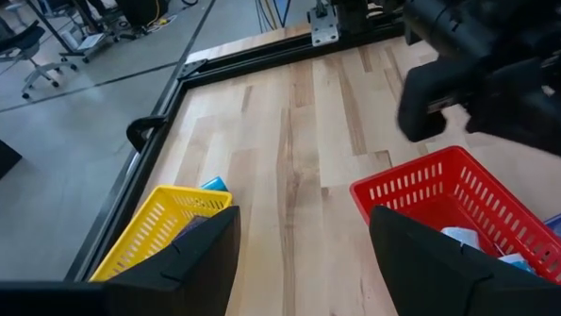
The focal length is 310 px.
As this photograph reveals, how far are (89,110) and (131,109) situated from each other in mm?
575

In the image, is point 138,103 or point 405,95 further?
point 138,103

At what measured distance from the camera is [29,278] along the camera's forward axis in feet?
5.267

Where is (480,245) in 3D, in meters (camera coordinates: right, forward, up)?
(0.174, 0.263, -0.076)

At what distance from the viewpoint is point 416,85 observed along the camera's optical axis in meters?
0.196

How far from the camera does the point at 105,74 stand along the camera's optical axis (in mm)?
3329

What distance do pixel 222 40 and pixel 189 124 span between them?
9.060 feet

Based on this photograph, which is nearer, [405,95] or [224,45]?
[405,95]

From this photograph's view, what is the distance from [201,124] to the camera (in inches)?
21.34

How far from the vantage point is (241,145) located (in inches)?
18.39

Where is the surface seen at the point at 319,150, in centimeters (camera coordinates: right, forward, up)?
(5.2, 41.3, 1.0)

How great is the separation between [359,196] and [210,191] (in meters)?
0.157

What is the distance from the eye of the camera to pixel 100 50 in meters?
3.936

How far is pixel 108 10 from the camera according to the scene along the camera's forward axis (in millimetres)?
3818

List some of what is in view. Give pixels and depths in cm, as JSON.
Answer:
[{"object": "red basket", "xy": [466, 194], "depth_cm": 27.9}]

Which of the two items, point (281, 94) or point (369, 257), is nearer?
point (369, 257)

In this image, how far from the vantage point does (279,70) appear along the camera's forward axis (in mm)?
591

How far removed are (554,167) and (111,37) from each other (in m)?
4.528
